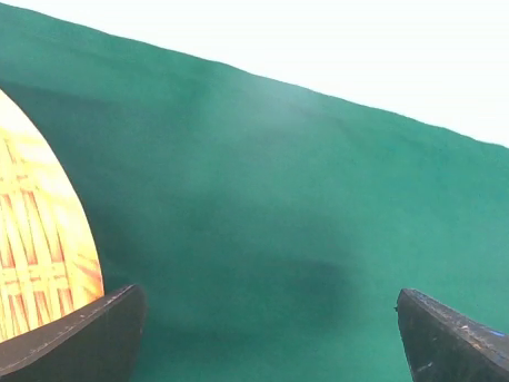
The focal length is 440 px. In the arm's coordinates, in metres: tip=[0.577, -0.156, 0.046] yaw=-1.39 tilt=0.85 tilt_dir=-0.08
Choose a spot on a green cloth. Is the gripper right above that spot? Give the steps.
Green cloth: at (271, 208)
Where the gripper would land: (256, 290)
Offset right in the picture ≈ 0.006 m
Offset up in the picture ≈ 0.030 m
Picture right, in the arm's axes = (cos(yaw), sin(yaw)) = (cos(-1.39), sin(-1.39)) = (0.180, -0.984)
Picture up, in the arm's axes = (-sin(yaw), cos(yaw)) = (0.984, 0.180)
Move = offset right · picture right + offset up · picture up = 0.006 · (0.180, -0.984) + 0.030 · (0.984, 0.180) = (0.031, -0.001) m
Goal = tip + move = (0.577, -0.156) + (0.031, -0.001) = (0.608, -0.157) m
Distance to move = √(0.031² + (-0.001)²) = 0.031 m
Lined up (within 0.02 m)? 0.031 ≥ 0.02, so no
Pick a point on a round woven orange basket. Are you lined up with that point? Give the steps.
Round woven orange basket: at (13, 264)
Where the gripper would land: (256, 290)
Offset right in the picture ≈ -0.081 m
Offset up in the picture ≈ 0.013 m
Picture right, in the arm's axes = (cos(yaw), sin(yaw)) = (cos(-1.39), sin(-1.39)) = (0.180, -0.984)
Picture up, in the arm's axes = (-sin(yaw), cos(yaw)) = (0.984, 0.180)
Move = offset right · picture right + offset up · picture up = -0.081 · (0.180, -0.984) + 0.013 · (0.984, 0.180) = (-0.002, 0.082) m
Goal = tip + move = (0.577, -0.156) + (-0.002, 0.082) = (0.575, -0.074) m
Distance to move = √((-0.002)² + 0.082²) = 0.082 m
Lined up (within 0.02 m)? 0.082 ≥ 0.02, so no
